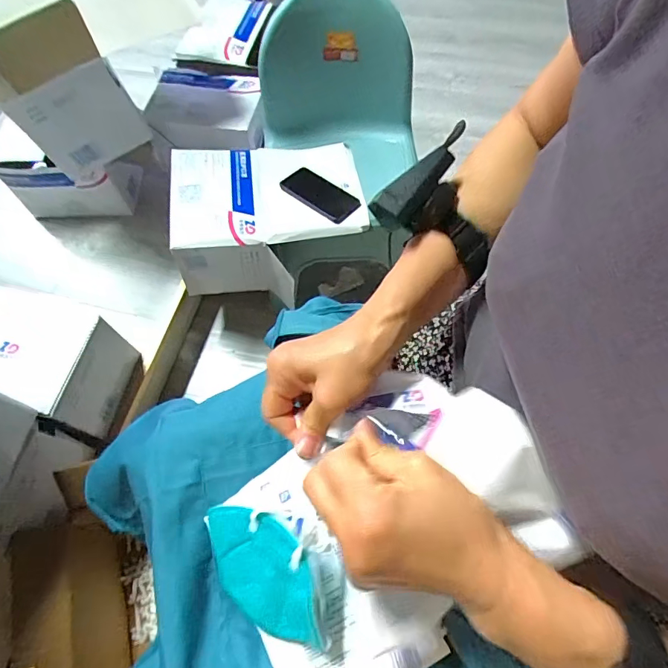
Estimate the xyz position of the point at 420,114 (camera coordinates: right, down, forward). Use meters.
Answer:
(0.251, -0.635, 1.282)

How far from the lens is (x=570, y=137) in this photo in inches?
8.50

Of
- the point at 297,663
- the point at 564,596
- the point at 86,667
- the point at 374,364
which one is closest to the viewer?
the point at 564,596

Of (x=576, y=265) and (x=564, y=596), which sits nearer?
(x=576, y=265)

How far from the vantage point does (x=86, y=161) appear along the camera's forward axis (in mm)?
863

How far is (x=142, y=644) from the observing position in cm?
80.2

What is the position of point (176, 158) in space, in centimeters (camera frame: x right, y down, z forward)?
(-30.2, -33.7, 84.8)

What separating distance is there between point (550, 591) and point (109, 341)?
77.2 cm

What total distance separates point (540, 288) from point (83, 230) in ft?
3.468

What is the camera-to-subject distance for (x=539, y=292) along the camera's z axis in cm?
22.1

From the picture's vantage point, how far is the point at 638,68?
183mm

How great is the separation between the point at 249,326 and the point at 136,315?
25.0 centimetres

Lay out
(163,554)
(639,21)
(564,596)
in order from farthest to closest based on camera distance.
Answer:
(163,554) → (564,596) → (639,21)

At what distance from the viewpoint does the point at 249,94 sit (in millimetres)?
961

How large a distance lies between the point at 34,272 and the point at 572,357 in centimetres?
109.5

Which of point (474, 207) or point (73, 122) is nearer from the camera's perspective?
point (474, 207)

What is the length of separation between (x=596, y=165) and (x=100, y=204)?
1056 millimetres

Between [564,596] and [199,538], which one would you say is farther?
[199,538]

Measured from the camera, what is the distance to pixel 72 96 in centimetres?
73.2

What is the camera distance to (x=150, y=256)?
3.315 ft

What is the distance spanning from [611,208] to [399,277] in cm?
16.2

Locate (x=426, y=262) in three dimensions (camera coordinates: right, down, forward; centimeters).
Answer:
(7.0, -5.4, 33.3)

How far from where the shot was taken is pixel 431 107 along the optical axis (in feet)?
4.292
